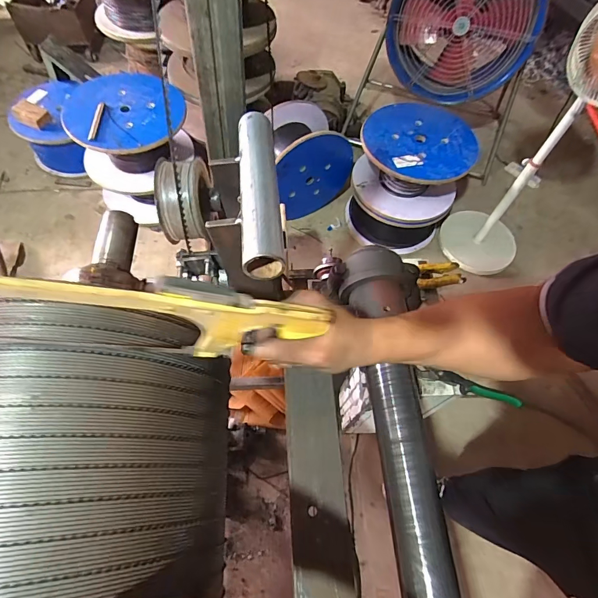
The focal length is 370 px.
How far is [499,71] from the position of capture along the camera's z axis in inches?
58.67

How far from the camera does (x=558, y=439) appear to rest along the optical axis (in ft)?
4.254

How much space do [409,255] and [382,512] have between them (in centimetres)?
98.9

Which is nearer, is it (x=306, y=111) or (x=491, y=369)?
(x=491, y=369)

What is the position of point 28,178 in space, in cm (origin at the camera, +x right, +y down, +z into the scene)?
(-122.6, -54.5, 168.4)

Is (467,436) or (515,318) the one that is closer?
(515,318)

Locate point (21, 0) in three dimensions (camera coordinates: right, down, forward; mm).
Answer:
(-1503, -1620, 2013)

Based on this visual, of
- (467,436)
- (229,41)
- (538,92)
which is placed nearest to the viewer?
(229,41)

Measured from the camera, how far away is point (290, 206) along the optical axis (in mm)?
1596

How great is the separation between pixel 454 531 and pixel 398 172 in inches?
44.82

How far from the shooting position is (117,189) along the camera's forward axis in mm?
1416

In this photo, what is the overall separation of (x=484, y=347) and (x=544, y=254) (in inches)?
58.27

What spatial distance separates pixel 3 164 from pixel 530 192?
246.0 cm

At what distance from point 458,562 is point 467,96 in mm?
1720

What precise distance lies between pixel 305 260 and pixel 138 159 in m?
0.727

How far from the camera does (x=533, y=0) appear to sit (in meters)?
1.345

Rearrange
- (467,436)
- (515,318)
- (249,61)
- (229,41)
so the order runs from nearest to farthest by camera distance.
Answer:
1. (229,41)
2. (515,318)
3. (467,436)
4. (249,61)

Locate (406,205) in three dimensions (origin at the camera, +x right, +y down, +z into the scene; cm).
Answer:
(41.7, -36.3, 144.2)

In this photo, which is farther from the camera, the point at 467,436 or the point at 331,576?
the point at 467,436

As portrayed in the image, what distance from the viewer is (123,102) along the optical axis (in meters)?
1.327

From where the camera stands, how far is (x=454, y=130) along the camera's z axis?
1.369 m

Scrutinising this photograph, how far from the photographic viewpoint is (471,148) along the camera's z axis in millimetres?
1288

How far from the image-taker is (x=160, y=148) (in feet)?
4.346
